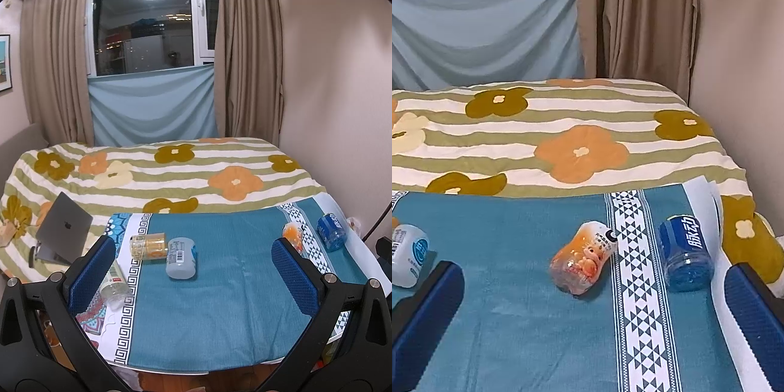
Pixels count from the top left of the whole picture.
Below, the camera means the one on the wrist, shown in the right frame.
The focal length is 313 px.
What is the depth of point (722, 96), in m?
1.191
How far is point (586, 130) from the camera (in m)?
1.045
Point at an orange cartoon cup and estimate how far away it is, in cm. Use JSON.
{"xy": [585, 258], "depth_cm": 36.2}
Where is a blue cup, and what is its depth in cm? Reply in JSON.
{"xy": [684, 253], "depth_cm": 36.3}
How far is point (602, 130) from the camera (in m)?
1.046
